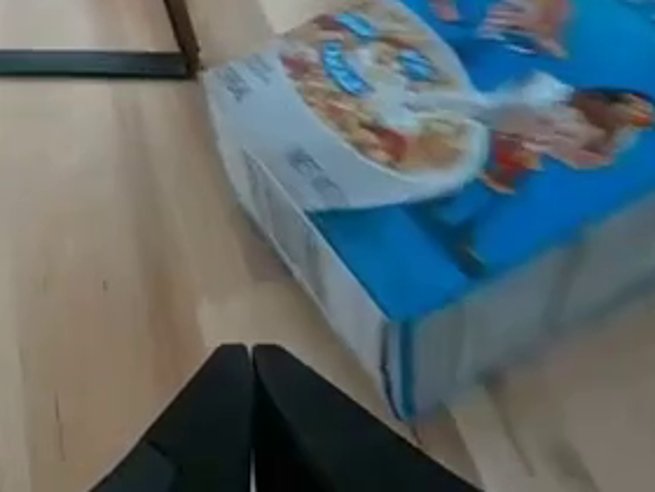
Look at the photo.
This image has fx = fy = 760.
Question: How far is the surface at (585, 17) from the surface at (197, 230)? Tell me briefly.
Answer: Straight line: 9.7 cm.

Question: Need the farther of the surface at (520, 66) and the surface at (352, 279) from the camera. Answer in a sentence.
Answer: The more distant is the surface at (520, 66).

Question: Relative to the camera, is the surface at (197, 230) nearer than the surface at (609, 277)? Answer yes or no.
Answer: No.

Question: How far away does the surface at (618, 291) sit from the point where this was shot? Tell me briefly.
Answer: Around 16.2 cm.

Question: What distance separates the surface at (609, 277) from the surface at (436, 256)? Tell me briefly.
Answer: Best guess: 4.2 cm.

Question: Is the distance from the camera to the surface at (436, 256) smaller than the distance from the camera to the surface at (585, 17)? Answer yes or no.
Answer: Yes.

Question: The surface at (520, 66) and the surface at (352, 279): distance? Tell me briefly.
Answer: Estimated: 5.5 cm.

